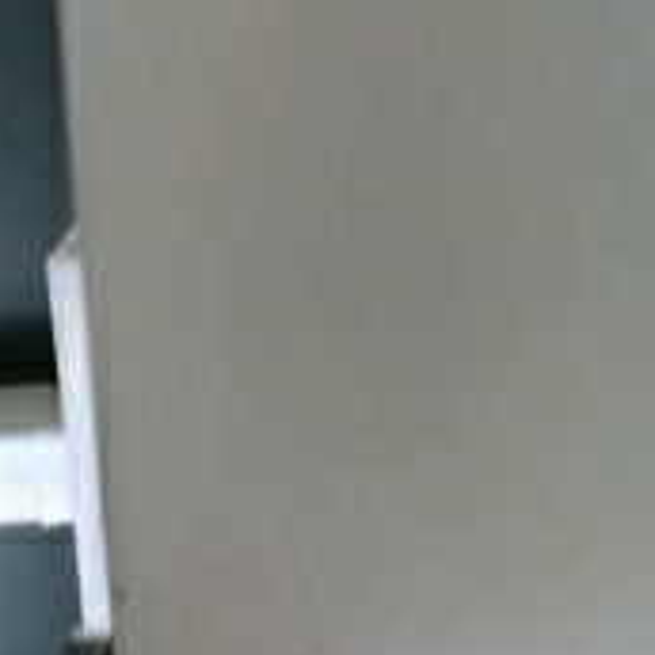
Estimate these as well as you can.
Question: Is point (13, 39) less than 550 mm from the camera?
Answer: Yes

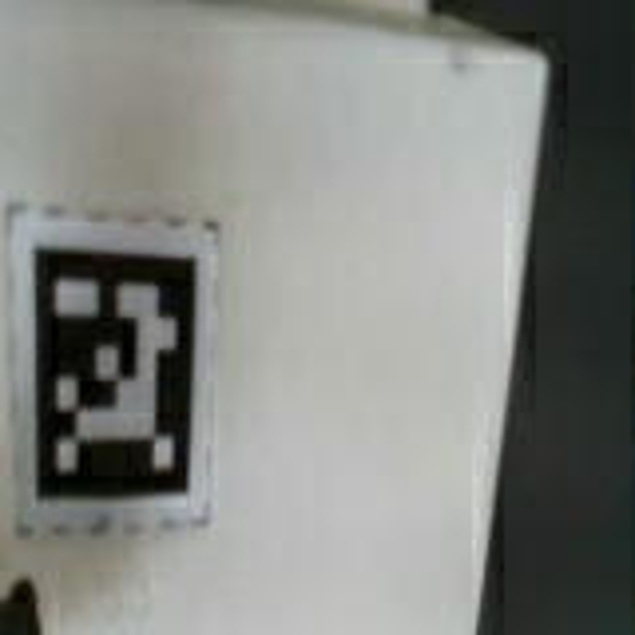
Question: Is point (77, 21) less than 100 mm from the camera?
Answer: Yes

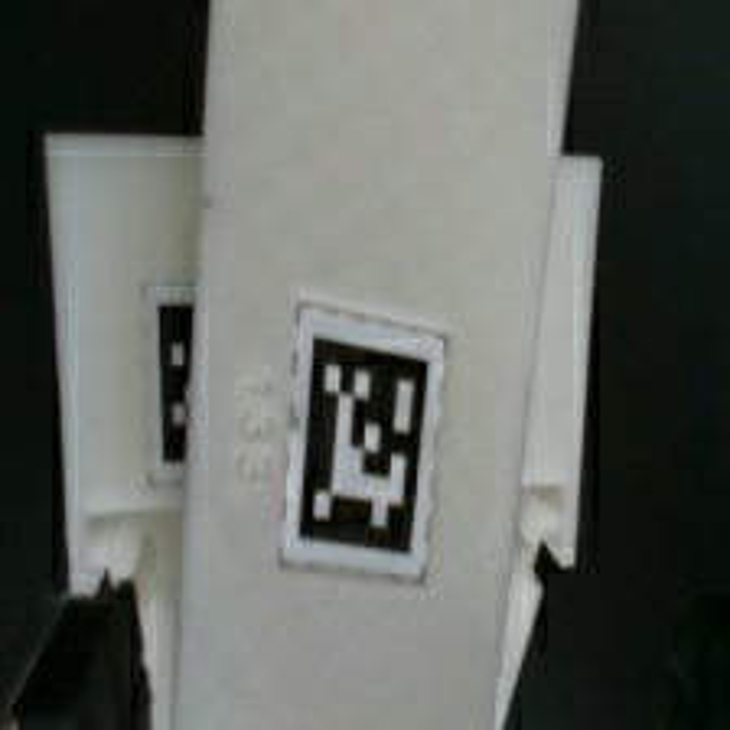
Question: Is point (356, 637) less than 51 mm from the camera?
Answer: No

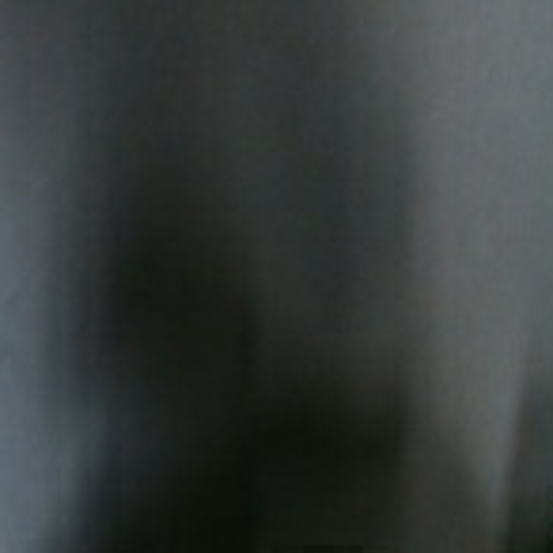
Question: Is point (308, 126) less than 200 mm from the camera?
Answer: Yes

